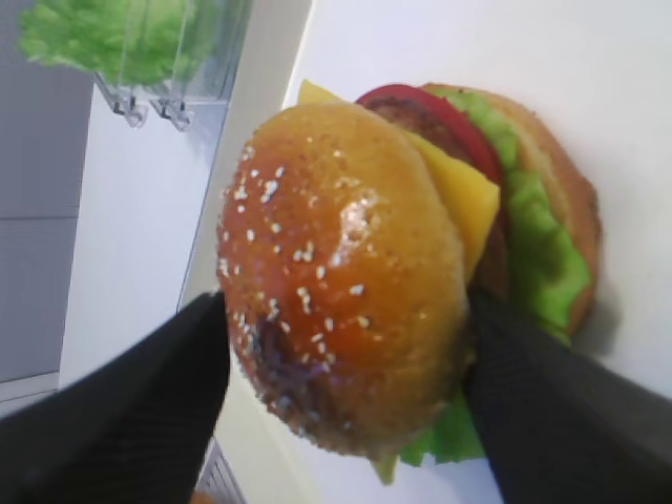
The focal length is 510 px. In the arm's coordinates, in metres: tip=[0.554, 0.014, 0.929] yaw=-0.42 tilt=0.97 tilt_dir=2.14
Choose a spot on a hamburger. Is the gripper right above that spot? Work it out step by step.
Hamburger: at (347, 285)
Going straight down, the gripper lands at: (341, 347)
Gap right in the picture ≈ 0.025 m
Gap up in the picture ≈ 0.015 m
Picture right, in the arm's axes = (cos(yaw), sin(yaw)) = (cos(-0.42), sin(-0.42)) = (0.913, -0.408)
Picture up, in the arm's axes = (-sin(yaw), cos(yaw)) = (0.408, 0.913)
Move = gap right × picture right + gap up × picture up = 0.025 × (0.913, -0.408) + 0.015 × (0.408, 0.913) = (0.029, 0.003) m
Goal = tip + move = (0.554, 0.014) + (0.029, 0.003) = (0.583, 0.017) m
Length of the move = √(0.029² + 0.003²) = 0.029 m
Lined up (within 0.02 m)? 0.029 ≥ 0.02, so no
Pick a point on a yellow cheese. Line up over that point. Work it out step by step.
Yellow cheese: at (462, 201)
Going straight down, the gripper lands at: (341, 347)
Gap right in the picture ≈ 0.030 m
Gap up in the picture ≈ 0.032 m
Picture right, in the arm's axes = (cos(yaw), sin(yaw)) = (cos(-0.42), sin(-0.42)) = (0.913, -0.408)
Picture up, in the arm's axes = (-sin(yaw), cos(yaw)) = (0.408, 0.913)
Move = gap right × picture right + gap up × picture up = 0.030 × (0.913, -0.408) + 0.032 × (0.408, 0.913) = (0.040, 0.017) m
Goal = tip + move = (0.554, 0.014) + (0.040, 0.017) = (0.594, 0.031) m
Length of the move = √(0.040² + 0.017²) = 0.043 m
Lined up already (within 0.02 m)? 0.043 ≥ 0.02, so no
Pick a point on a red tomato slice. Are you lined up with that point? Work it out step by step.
Red tomato slice: at (441, 117)
Going straight down, the gripper lands at: (341, 347)
Gap right in the picture ≈ 0.015 m
Gap up in the picture ≈ 0.056 m
Picture right, in the arm's axes = (cos(yaw), sin(yaw)) = (cos(-0.42), sin(-0.42)) = (0.913, -0.408)
Picture up, in the arm's axes = (-sin(yaw), cos(yaw)) = (0.408, 0.913)
Move = gap right × picture right + gap up × picture up = 0.015 × (0.913, -0.408) + 0.056 × (0.408, 0.913) = (0.037, 0.045) m
Goal = tip + move = (0.554, 0.014) + (0.037, 0.045) = (0.591, 0.059) m
Length of the move = √(0.037² + 0.045²) = 0.058 m
Lined up (within 0.02 m)? 0.058 ≥ 0.02, so no
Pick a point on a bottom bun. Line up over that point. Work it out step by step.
Bottom bun: at (572, 189)
Going straight down, the gripper lands at: (341, 347)
Gap right in the picture ≈ 0.031 m
Gap up in the picture ≈ 0.039 m
Picture right, in the arm's axes = (cos(yaw), sin(yaw)) = (cos(-0.42), sin(-0.42)) = (0.913, -0.408)
Picture up, in the arm's axes = (-sin(yaw), cos(yaw)) = (0.408, 0.913)
Move = gap right × picture right + gap up × picture up = 0.031 × (0.913, -0.408) + 0.039 × (0.408, 0.913) = (0.044, 0.023) m
Goal = tip + move = (0.554, 0.014) + (0.044, 0.023) = (0.598, 0.037) m
Length of the move = √(0.044² + 0.023²) = 0.050 m
Lined up already (within 0.02 m)? 0.050 ≥ 0.02, so no
